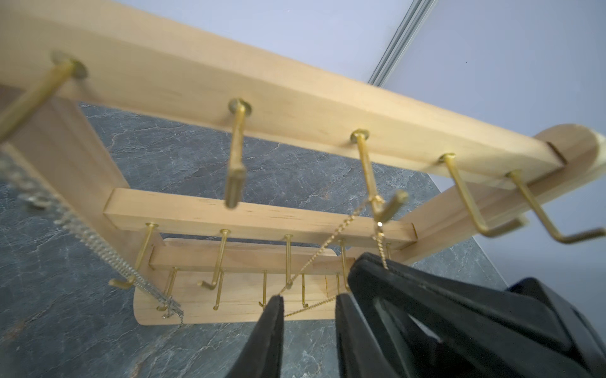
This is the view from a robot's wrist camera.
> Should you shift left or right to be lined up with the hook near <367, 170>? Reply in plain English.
My answer: right.
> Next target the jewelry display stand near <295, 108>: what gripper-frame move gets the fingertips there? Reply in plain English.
To get to the jewelry display stand near <295, 108>: 0.1 inches left, 3.1 inches up and 0.3 inches forward.
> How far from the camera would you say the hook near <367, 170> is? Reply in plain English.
Around 2.6 inches.
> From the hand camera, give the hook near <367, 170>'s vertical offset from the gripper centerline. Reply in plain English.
A correction of 2.4 inches up.
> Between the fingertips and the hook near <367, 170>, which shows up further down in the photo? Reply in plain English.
In the photo, the fingertips appear further down.
